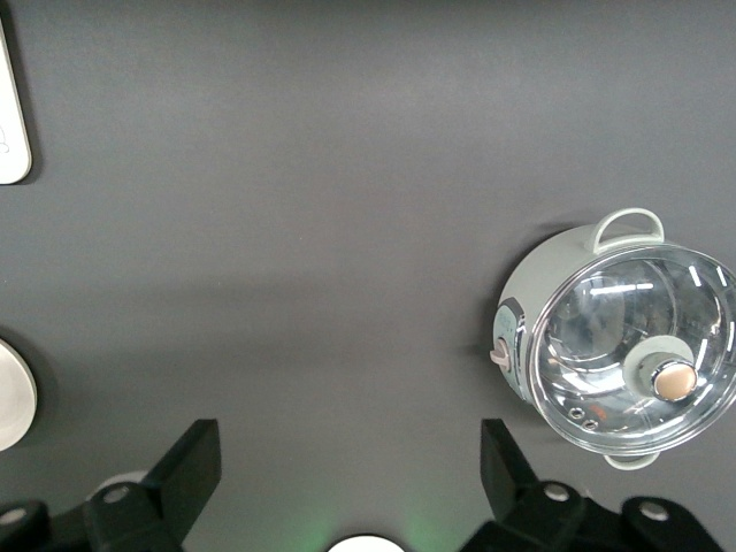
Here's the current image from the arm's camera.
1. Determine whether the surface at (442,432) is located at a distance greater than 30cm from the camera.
yep
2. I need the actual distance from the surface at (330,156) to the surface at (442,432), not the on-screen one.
roughly 41.2cm
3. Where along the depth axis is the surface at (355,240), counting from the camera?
roughly 56.4cm
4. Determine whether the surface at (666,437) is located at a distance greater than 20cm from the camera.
yep
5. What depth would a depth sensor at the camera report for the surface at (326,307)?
roughly 58.8cm
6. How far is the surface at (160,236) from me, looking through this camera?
roughly 56.1cm
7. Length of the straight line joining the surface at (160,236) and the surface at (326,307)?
roughly 22.9cm
